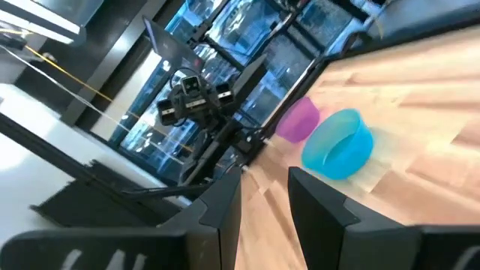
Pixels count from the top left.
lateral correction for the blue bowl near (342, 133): right
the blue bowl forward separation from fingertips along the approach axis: 0.309 m
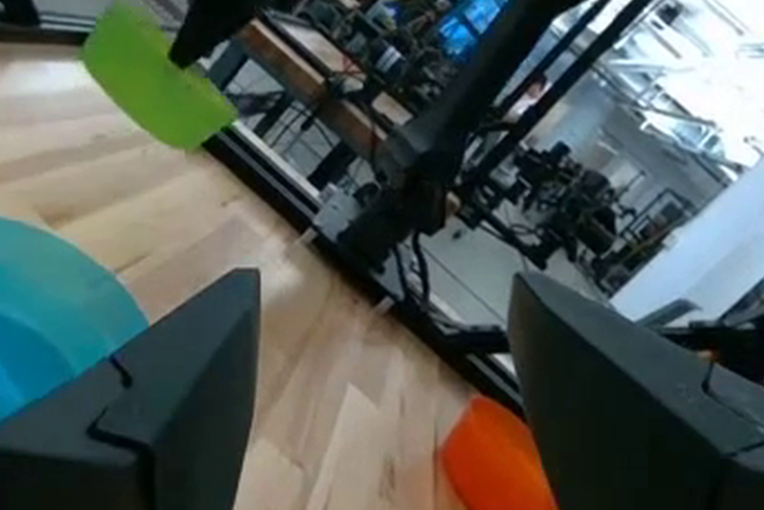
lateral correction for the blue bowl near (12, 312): left
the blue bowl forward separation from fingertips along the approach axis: 0.152 m
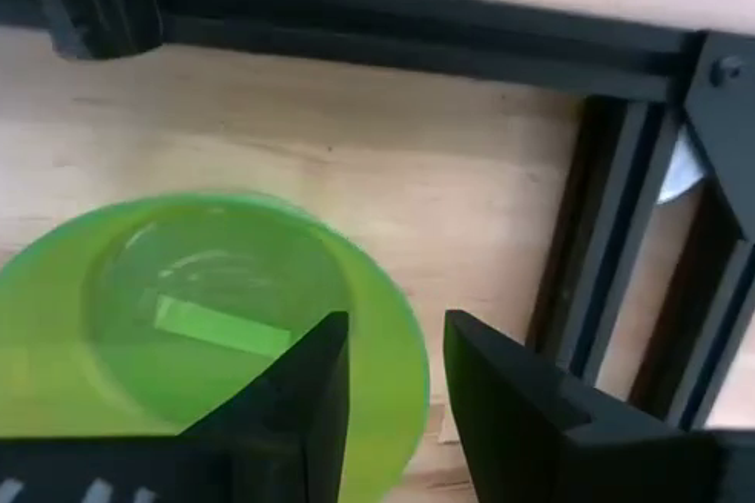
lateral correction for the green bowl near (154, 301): left
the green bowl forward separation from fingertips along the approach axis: 0.052 m
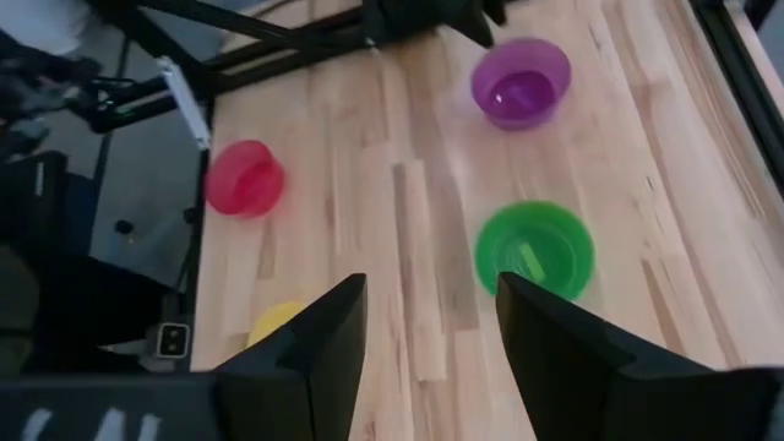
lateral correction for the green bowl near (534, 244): right
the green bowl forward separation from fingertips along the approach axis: 0.325 m
